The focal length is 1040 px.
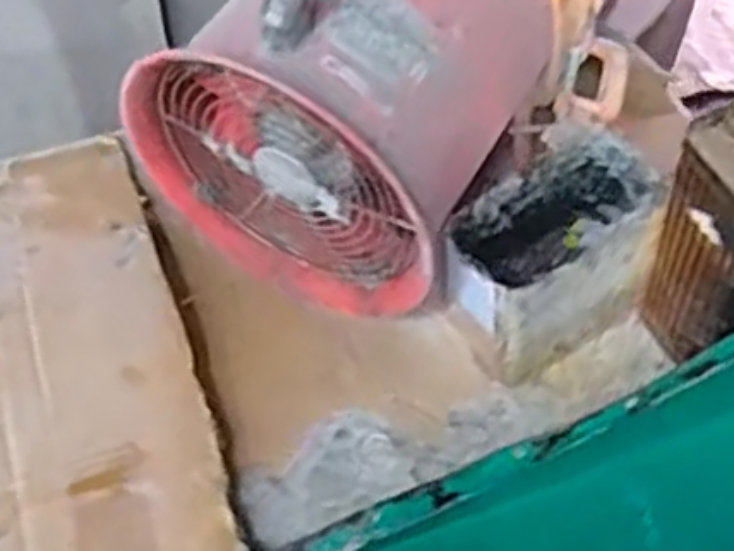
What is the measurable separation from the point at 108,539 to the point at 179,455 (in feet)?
0.253

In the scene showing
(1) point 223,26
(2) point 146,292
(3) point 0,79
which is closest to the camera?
(1) point 223,26

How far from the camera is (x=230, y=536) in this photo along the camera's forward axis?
79.7cm

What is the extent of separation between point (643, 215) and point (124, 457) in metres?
0.446

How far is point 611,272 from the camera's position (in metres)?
0.851

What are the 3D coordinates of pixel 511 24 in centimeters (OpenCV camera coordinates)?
(11.6, -20.1, 81.6)

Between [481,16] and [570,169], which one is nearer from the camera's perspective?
[481,16]

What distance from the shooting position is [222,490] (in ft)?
2.667

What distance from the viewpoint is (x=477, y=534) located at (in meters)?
0.752

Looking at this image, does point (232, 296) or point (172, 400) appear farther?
point (232, 296)

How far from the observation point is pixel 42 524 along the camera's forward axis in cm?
79.3

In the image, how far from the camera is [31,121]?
155.6 cm

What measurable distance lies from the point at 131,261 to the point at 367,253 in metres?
0.211

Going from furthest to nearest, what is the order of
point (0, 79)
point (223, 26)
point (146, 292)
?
1. point (0, 79)
2. point (146, 292)
3. point (223, 26)

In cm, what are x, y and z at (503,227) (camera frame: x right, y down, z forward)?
(11.5, -4.1, 86.9)

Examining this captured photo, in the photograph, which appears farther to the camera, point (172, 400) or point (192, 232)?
point (192, 232)

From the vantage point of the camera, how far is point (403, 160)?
76.0 cm

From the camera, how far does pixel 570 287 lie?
824mm

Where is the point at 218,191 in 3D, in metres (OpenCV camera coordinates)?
(-0.131, -0.075, 0.919)

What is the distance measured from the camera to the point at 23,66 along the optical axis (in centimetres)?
154.3

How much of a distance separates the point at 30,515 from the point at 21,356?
0.136 meters

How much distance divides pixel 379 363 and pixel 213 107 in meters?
0.258

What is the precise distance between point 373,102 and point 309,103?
0.146 feet
